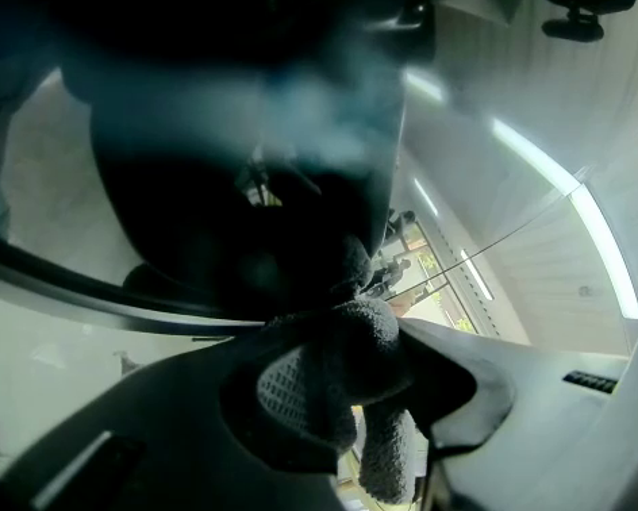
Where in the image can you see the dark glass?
(241,81)

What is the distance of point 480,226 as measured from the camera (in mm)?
2640

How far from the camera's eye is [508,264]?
2407mm

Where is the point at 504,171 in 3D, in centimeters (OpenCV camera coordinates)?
(212.9, -91.7, 161.2)

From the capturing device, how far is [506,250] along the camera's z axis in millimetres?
2330

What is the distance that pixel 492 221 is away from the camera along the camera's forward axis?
228.7cm

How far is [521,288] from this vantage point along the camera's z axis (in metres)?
2.376

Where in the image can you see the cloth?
[337, 371]

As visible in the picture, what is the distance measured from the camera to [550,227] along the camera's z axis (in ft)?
4.528

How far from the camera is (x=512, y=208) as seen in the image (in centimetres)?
180.2

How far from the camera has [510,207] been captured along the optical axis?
1.836 metres
